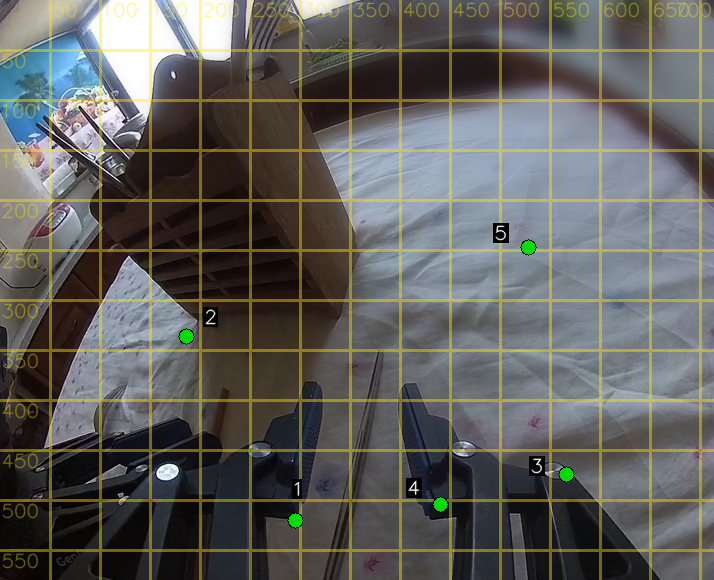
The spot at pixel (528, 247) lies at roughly 16.7cm from the camera.
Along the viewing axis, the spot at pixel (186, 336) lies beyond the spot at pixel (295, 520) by 11.8cm.
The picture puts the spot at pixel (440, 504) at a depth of 6.2cm.
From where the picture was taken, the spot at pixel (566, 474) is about 5.8cm away.
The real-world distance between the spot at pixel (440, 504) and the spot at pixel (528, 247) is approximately 15.6cm.
